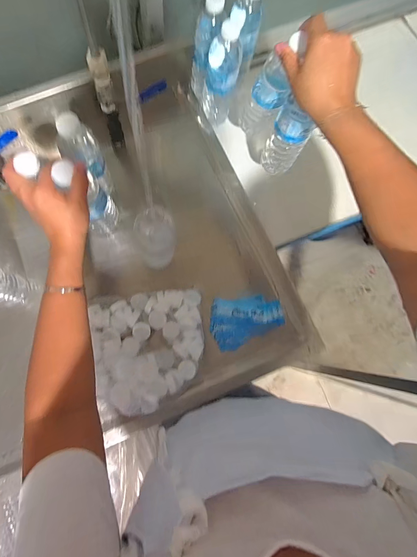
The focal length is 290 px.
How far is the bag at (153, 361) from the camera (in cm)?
51.0
